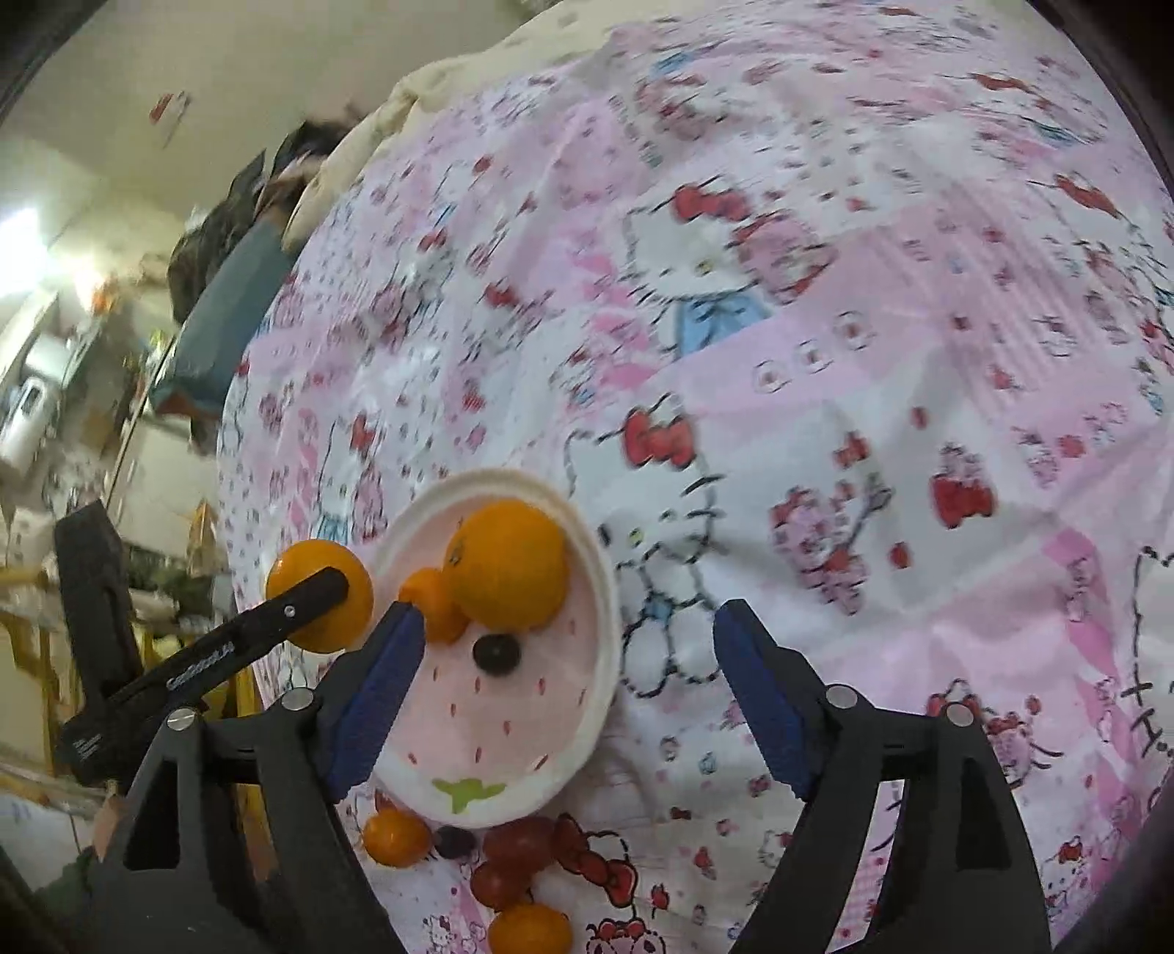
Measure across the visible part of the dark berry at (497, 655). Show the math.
Physical span ≈ 2.6 cm
Opposite edges: (472, 655), (522, 655)
Apparent span = 522 - 472 = 50 px
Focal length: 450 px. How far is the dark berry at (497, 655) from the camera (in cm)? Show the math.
Depth = focal length * physical span / apparent span = 450 * 2.6 / 50 = 23.4 cm
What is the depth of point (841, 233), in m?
0.159
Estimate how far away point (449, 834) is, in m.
0.198
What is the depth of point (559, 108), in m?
0.317
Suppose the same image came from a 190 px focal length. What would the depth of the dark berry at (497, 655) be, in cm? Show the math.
Depth = focal length * physical span / apparent span = 190 * 2.6 / 50 = 9.9 cm
